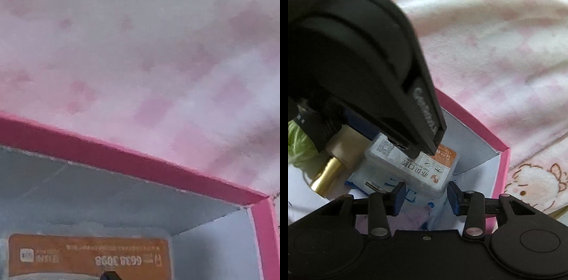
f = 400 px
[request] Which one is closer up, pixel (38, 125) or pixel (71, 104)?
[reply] pixel (38, 125)
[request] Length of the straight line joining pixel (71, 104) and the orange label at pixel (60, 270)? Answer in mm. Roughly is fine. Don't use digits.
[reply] sixty-eight millimetres
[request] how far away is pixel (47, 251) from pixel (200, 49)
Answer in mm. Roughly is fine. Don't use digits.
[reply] one hundred three millimetres
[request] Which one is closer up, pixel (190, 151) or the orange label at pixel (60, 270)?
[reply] the orange label at pixel (60, 270)
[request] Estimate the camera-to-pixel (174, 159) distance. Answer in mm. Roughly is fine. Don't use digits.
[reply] one hundred eighty-eight millimetres
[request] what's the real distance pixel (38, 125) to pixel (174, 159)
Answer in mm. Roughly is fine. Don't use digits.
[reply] eighty-eight millimetres
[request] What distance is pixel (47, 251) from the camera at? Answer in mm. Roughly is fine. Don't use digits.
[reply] one hundred fifty-one millimetres
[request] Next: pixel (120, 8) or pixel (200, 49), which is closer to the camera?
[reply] pixel (120, 8)
